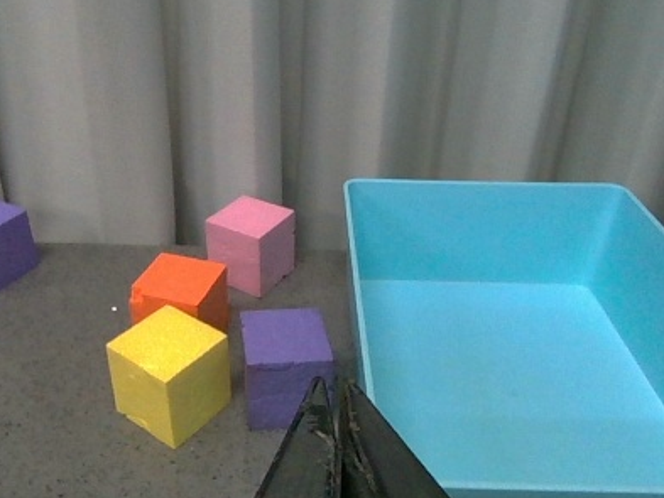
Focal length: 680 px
**Question:** What's the depth to pixel (277, 113)?
**Answer:** About 63.1 centimeters

**Question:** Does pixel (342, 56) lie beyond 31 centimeters of the camera? Return a boolean.
**Answer:** True

**Question:** Please give distance of pixel (203, 365) from pixel (277, 113).
**Answer:** About 28.2 centimeters

**Question:** Give me the depth of pixel (257, 174).
**Answer:** About 64.7 centimeters

**Question:** For this image, is the camera closer to pixel (649, 64) or not, when compared with pixel (392, 375)? Return a boolean.
**Answer:** False

**Question:** For this photo, is pixel (146, 254) or pixel (203, 365) closer to the camera?
**Answer:** Pixel (203, 365)

